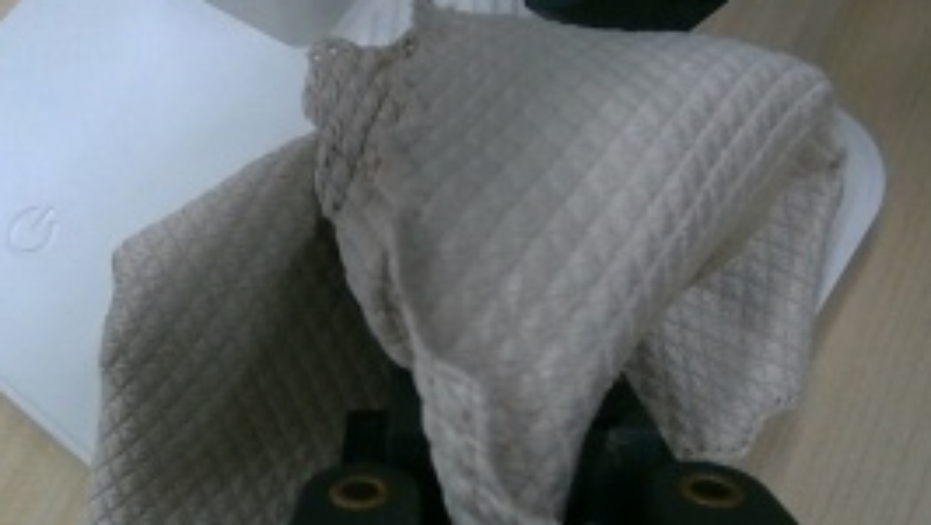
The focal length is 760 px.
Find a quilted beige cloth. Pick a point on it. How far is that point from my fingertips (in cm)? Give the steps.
Where the fingertips would meet: pixel (490, 366), depth ≈ 11.4 cm
Quilted beige cloth: pixel (537, 229), depth ≈ 8.4 cm
Ahead = object depth − fingertip depth = 8.4 − 11.4 = -3.0 cm
Right of the fingertips ≈ 0.3 cm
Down from the fingertips ≈ -1.7 cm
Straight-line distance = √(ahead² + right² + down²) = √((-3.0)² + 0.3² + (-1.7)²) = 3.5 cm
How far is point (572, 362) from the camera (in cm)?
8.0
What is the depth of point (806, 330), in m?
0.104
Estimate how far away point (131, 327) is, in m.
0.093
